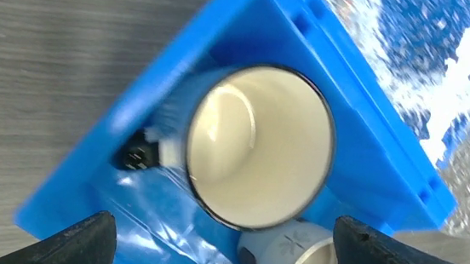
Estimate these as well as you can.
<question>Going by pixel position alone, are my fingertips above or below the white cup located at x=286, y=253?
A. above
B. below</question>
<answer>A</answer>
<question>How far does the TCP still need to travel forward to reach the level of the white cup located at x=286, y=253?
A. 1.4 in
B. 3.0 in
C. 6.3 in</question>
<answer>A</answer>
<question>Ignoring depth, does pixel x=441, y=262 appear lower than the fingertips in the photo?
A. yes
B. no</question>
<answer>A</answer>
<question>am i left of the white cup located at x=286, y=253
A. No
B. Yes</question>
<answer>B</answer>
